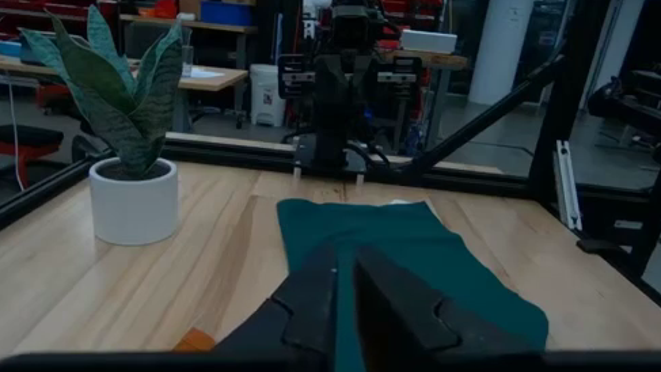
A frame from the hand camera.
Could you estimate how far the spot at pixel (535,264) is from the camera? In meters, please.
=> 0.554 m from the camera.
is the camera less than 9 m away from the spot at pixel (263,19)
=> yes
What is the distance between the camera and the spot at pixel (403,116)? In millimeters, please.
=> About 3482 mm.
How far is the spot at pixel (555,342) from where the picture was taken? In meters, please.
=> 0.405 m.
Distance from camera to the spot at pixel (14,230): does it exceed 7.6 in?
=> yes
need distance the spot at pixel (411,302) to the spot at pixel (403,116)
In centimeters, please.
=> The distance is about 349.9 cm.
